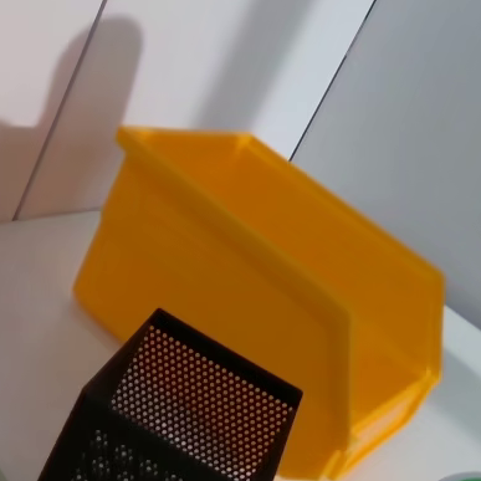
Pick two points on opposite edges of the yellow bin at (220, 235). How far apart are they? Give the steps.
Actual span ≈ 23.3 cm
Edges: (111, 191), (414, 412)
Span in pixels = √((414 - 111)² + (412 - 191)²) = 375 px
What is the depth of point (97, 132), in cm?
56.7
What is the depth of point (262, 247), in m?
0.404
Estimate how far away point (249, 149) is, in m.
0.550
